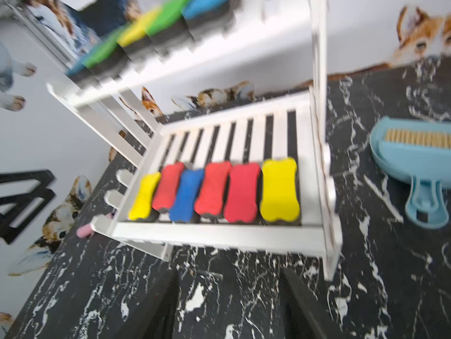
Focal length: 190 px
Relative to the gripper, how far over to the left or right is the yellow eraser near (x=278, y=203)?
Right by 4.9 centimetres.
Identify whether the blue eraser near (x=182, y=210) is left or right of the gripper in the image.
Left.
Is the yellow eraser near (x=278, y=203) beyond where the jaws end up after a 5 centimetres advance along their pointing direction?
Yes.
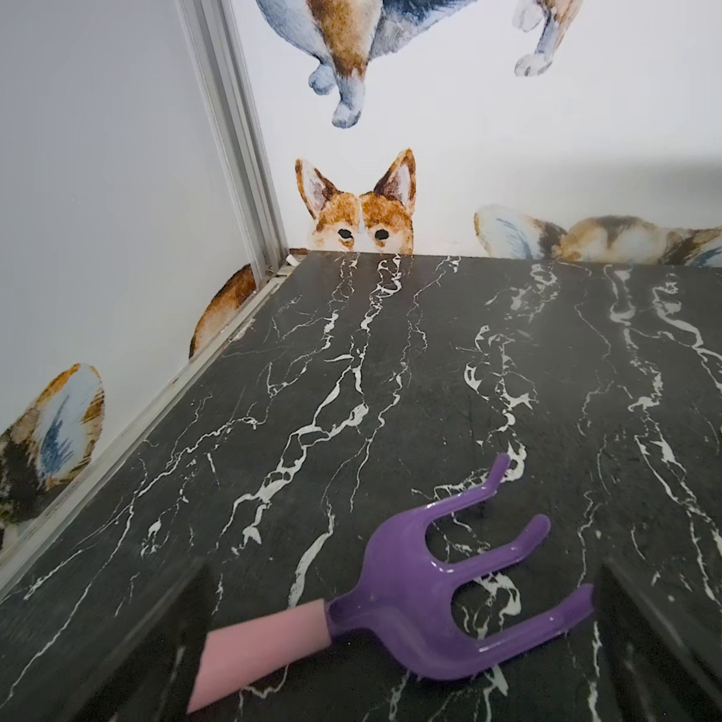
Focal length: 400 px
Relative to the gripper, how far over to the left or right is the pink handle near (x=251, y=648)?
Left by 6.1 centimetres.
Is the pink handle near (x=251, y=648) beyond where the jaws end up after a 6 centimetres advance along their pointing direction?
No.
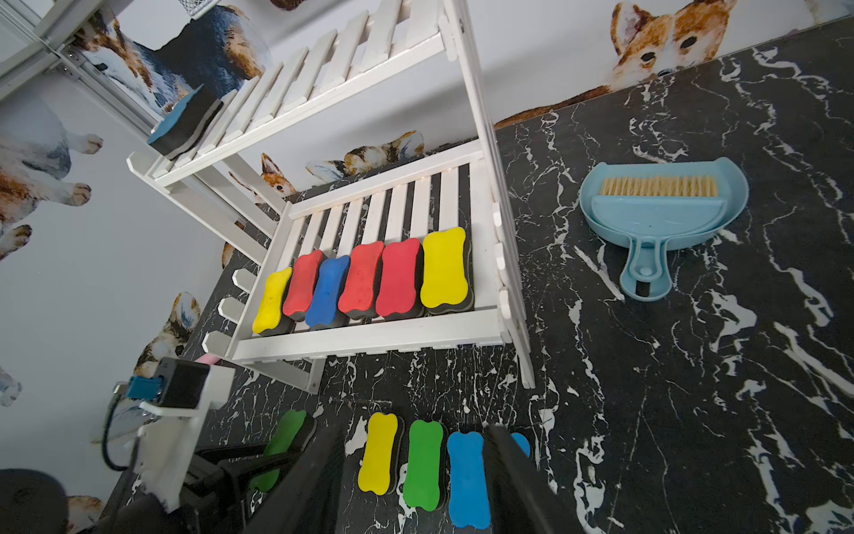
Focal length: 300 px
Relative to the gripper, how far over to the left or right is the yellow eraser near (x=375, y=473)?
Left by 4.2 centimetres.
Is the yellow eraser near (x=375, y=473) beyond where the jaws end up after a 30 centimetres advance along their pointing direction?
No.
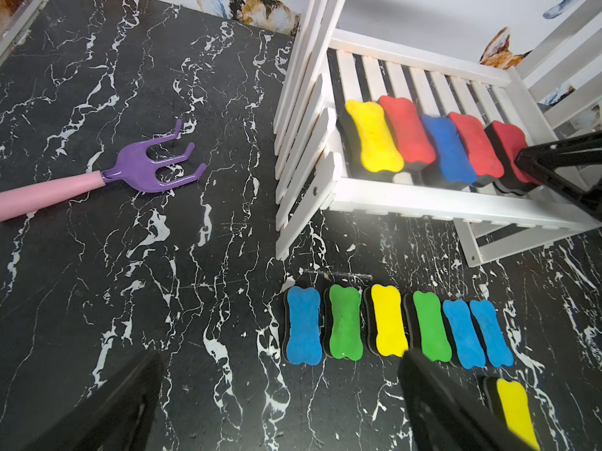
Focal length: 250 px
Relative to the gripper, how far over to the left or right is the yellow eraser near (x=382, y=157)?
Right by 7.8 centimetres.
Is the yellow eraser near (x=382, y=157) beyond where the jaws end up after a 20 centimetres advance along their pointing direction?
No.
